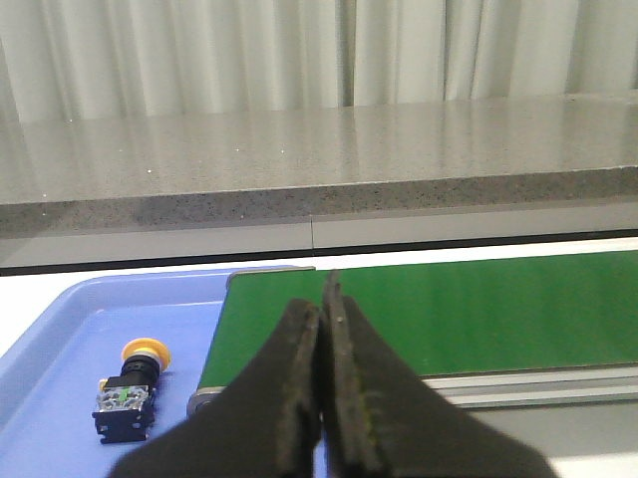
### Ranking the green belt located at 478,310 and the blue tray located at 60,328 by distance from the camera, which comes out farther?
the blue tray

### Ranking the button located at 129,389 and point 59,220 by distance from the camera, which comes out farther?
point 59,220

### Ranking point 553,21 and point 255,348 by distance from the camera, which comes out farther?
point 553,21

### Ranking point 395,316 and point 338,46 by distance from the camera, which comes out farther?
point 338,46

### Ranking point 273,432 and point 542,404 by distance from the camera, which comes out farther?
point 542,404

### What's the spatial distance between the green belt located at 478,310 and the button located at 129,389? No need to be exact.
about 10 inches

